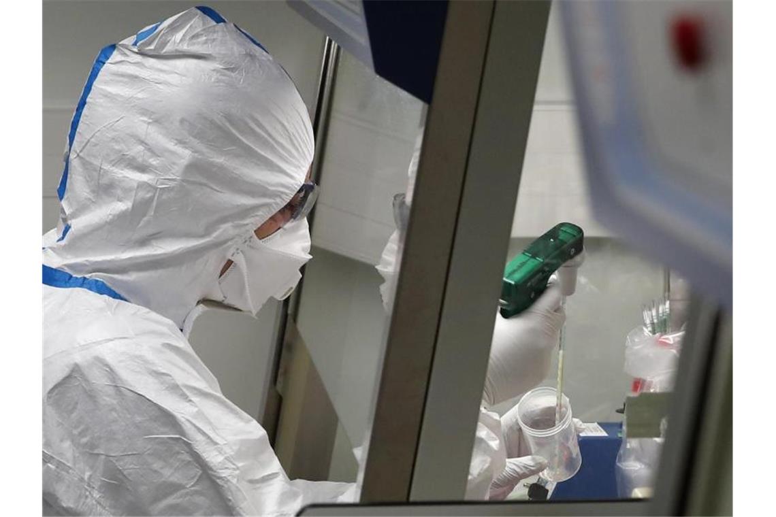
### What is the longest measurement of the plastic beaker?
Looks like 0.09 m.

### Report the depth value at the plastic beaker.
1.33 m, roughly.

### Which object has the greater depth, the white face mask at (x=265, y=268) or the white latex glove at (x=523, y=348)?
I think the white face mask.

